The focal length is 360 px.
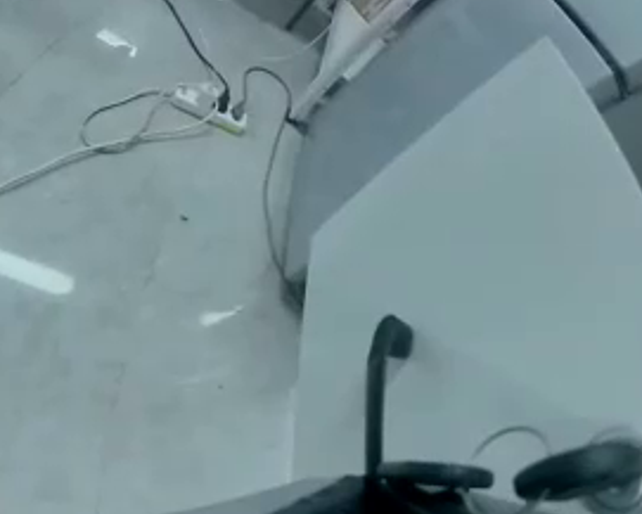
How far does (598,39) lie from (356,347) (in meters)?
0.461

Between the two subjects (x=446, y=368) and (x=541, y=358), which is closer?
(x=541, y=358)

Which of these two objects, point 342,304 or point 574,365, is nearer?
point 574,365

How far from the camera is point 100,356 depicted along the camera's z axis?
52.5 centimetres

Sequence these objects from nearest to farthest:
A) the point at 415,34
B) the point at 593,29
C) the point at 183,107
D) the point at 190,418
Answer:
the point at 593,29, the point at 190,418, the point at 415,34, the point at 183,107

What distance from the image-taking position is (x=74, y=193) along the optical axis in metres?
0.610

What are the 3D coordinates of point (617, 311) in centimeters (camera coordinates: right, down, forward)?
(8.4, 1.4, 8.1)

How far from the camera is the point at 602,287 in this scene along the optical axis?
0.282 ft

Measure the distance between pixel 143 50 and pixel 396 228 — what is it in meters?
0.985

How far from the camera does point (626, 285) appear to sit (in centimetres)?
8.2

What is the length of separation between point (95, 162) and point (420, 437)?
76.5 centimetres

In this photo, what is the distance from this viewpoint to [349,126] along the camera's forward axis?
2.595ft

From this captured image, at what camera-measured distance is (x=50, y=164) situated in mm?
601

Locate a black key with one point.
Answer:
[586, 472]

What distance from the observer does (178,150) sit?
783 millimetres

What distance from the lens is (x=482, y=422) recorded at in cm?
9.6

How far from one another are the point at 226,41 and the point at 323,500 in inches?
49.14

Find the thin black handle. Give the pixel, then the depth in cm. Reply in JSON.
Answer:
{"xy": [377, 392], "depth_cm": 11.9}

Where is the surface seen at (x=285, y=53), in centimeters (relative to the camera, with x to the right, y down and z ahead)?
(-13.6, -71.4, 120.7)
